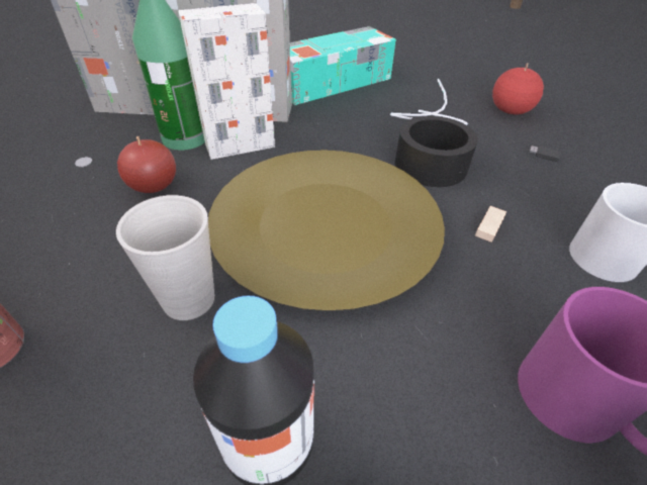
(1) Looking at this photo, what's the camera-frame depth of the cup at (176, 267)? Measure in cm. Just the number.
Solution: 32.4
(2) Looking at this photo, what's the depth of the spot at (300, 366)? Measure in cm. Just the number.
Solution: 22.6
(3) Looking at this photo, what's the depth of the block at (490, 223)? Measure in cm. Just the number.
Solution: 47.2
